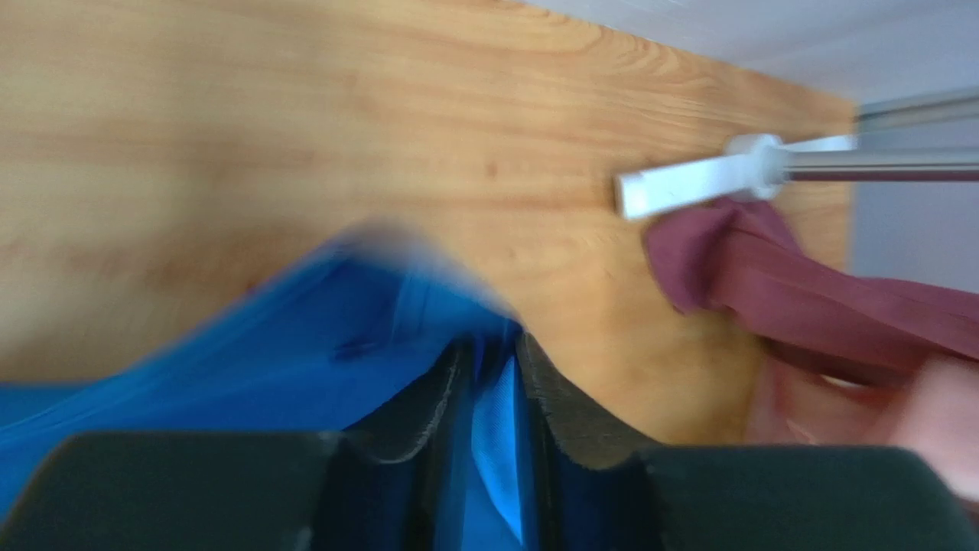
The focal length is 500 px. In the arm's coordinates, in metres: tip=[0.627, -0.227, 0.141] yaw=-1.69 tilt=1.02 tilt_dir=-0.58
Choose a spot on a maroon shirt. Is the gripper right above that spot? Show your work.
Maroon shirt: pixel (804, 288)
Going straight down, the gripper lands at: (359, 316)
Offset right in the image: about 0.249 m
Offset up in the image: about 0.016 m
Image right, in the arm's axes = (cos(yaw), sin(yaw)) = (cos(-1.69), sin(-1.69)) = (-0.119, -0.993)
Image up, in the arm's axes = (-sin(yaw), cos(yaw)) = (0.993, -0.119)
Move = offset right * image right + offset up * image up = 0.249 * (-0.119, -0.993) + 0.016 * (0.993, -0.119) = (-0.014, -0.249) m
Goal = tip + move = (0.627, -0.227) + (-0.014, -0.249) = (0.613, -0.476) m
Distance to move = sqrt((-0.014)^2 + (-0.249)^2) = 0.249 m
Lined up (within 0.02 m)? 0.249 >= 0.02, so no
